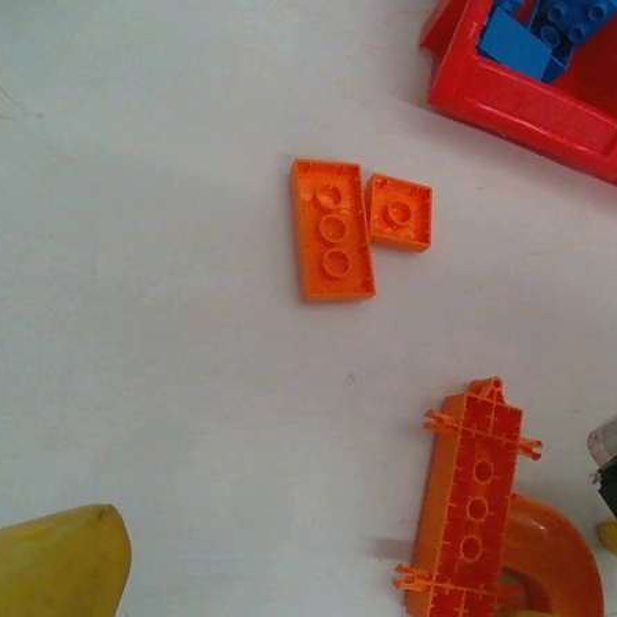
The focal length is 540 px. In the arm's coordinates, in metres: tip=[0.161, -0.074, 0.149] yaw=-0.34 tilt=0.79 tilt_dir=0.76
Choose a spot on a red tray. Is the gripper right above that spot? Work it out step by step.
Red tray: at (552, 117)
Going straight down, the gripper lands at: (253, 492)
Offset right in the picture ≈ 0.135 m
Offset up in the picture ≈ 0.182 m
Picture right, in the arm's axes = (cos(yaw), sin(yaw)) = (cos(-0.34), sin(-0.34)) = (0.943, -0.333)
Picture up, in the arm's axes = (-sin(yaw), cos(yaw)) = (0.333, 0.943)
Move = offset right · picture right + offset up · picture up = 0.135 · (0.943, -0.333) + 0.182 · (0.333, 0.943) = (0.188, 0.127) m
Goal = tip + move = (0.161, -0.074) + (0.188, 0.127) = (0.349, 0.053) m
Length of the move = √(0.188² + 0.127²) = 0.227 m
Lined up (within 0.02 m)? 0.227 ≥ 0.02, so no
